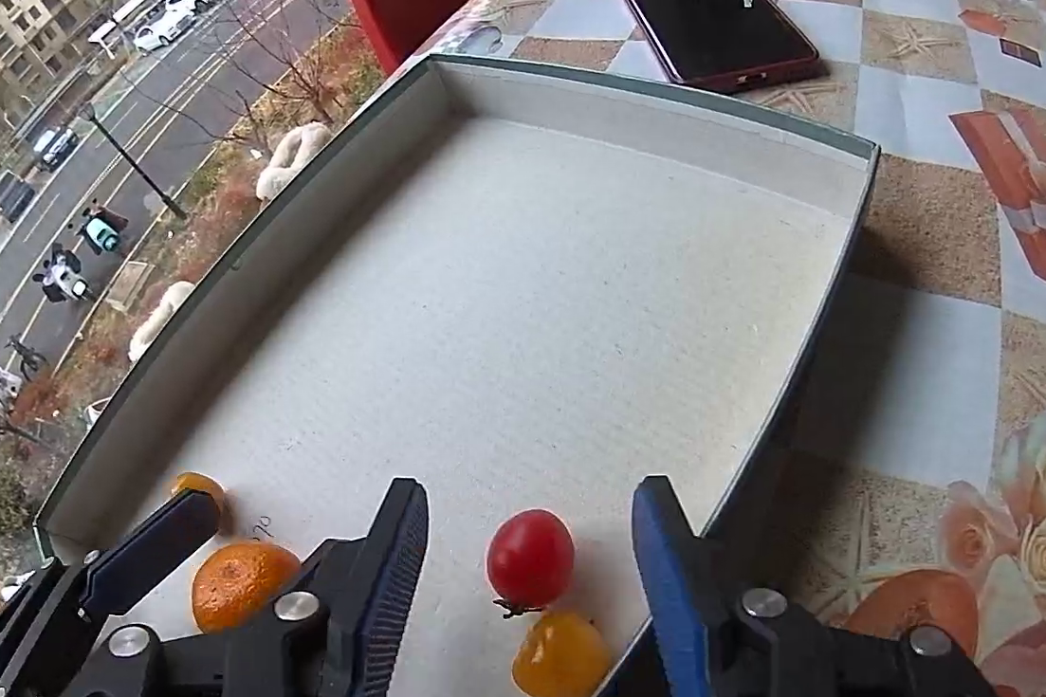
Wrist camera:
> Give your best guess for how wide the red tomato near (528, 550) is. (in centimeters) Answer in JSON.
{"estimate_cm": 2.2}
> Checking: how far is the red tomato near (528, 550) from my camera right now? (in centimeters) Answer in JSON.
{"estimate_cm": 13.0}
